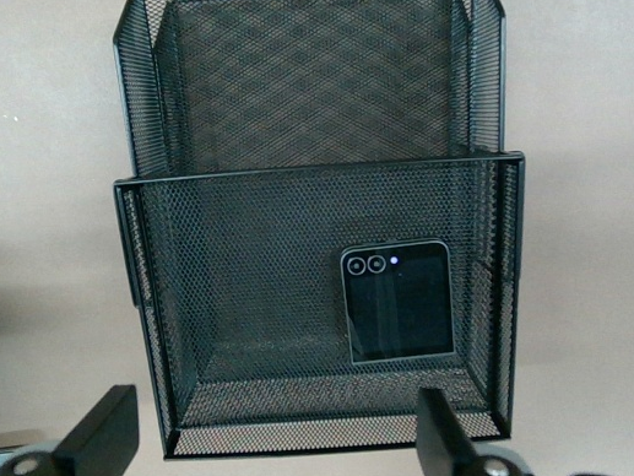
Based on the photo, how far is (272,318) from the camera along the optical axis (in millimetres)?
463

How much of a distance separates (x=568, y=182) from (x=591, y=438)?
0.285 meters

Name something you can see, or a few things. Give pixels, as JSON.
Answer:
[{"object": "basket", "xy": [310, 169]}]

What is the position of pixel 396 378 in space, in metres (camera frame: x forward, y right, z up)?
(0.411, 0.069, -0.121)

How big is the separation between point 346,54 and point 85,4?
228 mm

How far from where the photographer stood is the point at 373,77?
413 mm

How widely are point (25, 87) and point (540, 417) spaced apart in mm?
601

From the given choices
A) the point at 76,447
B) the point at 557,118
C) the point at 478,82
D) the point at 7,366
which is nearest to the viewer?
the point at 76,447

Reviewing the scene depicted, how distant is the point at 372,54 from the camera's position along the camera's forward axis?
1.339ft

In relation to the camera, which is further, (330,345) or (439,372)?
(330,345)

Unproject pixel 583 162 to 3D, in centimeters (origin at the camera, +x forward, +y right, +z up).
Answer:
(43.6, 24.6, 7.0)

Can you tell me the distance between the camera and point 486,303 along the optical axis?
1.149 ft

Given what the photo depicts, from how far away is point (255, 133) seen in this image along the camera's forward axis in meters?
0.424

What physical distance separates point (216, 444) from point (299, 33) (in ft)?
1.097

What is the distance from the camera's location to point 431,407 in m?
0.135

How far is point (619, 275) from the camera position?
466 millimetres

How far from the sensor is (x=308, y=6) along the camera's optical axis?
0.398m

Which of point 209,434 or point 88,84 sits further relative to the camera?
point 88,84
